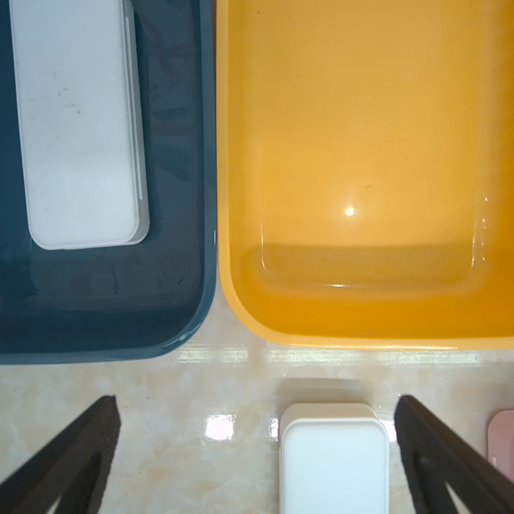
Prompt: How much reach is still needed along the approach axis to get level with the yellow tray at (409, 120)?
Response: Along the gripper's pointing direction, the yellow tray lies ahead of the fingertips by 21.0 centimeters.

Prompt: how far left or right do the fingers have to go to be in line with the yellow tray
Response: The lateral shift required before the jaws line up with the yellow tray is 13.2 centimeters right.

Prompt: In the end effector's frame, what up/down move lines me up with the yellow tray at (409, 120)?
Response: The TCP, moving up or down in the gripper's own frame to center on the yellow tray at (409, 120), needs to go 7.0 centimeters up.

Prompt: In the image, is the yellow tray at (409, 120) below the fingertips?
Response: No.

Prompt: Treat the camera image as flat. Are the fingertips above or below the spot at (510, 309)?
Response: In the camera image, the fingertips are below the spot at (510, 309).

